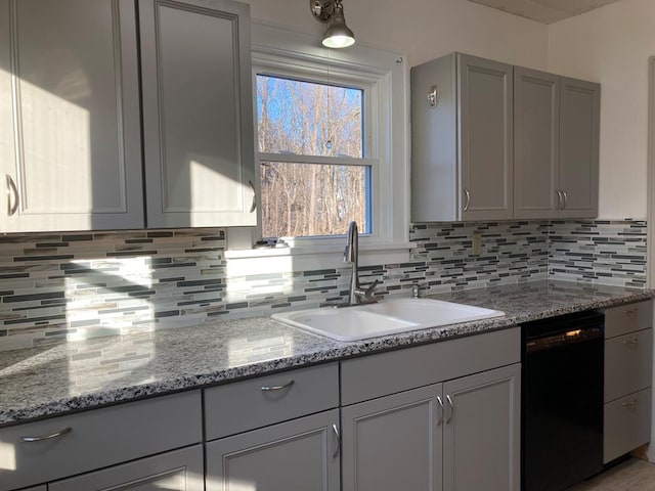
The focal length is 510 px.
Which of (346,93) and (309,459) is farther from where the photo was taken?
(346,93)

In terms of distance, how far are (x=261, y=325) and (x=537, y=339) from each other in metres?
1.21

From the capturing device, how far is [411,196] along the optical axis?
270 cm

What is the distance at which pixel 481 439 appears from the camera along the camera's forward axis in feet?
6.84

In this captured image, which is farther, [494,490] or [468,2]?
[468,2]

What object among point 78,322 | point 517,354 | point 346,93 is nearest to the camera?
point 78,322

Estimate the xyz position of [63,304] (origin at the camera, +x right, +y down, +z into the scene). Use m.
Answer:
(-0.94, 0.21, 1.81)

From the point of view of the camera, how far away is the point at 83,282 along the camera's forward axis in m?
1.84

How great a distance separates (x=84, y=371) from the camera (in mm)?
1468

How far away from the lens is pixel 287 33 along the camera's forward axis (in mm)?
2266

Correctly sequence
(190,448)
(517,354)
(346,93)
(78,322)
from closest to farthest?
(190,448) < (78,322) < (517,354) < (346,93)

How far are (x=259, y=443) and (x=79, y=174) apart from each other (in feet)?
3.19

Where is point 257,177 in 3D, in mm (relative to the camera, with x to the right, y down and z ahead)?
(-315, -305, 2270)

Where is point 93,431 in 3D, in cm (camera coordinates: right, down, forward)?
(-59, 47, 128)

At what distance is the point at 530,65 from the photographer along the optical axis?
128 inches

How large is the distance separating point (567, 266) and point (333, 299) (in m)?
1.75

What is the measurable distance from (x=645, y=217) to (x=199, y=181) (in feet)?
8.26

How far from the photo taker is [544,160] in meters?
2.80

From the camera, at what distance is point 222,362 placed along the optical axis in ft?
5.02

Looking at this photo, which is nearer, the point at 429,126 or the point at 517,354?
the point at 517,354

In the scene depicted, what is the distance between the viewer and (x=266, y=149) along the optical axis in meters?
2.34

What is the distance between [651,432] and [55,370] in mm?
3054

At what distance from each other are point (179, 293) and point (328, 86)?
4.10 ft
